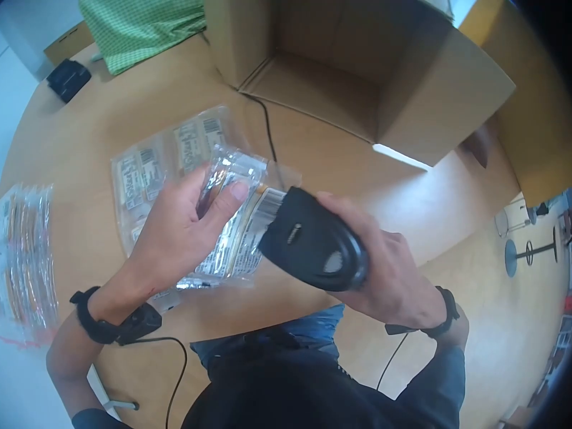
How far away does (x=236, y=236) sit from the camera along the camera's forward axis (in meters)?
0.219

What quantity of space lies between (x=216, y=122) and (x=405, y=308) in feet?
1.242

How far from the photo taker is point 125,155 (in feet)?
1.015

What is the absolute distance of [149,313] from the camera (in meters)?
0.193

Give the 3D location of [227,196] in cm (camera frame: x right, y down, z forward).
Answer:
(-5.0, -1.5, 18.4)

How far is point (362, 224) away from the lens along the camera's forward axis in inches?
6.14

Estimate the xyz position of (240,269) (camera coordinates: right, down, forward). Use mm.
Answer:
(-49, 60, 232)

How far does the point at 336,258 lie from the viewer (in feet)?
0.519

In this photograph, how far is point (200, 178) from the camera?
0.173m

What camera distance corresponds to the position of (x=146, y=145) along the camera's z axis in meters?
0.320

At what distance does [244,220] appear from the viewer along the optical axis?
0.719 feet

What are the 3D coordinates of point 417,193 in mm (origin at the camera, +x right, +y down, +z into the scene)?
(252, -41, 363)

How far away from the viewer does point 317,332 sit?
477mm
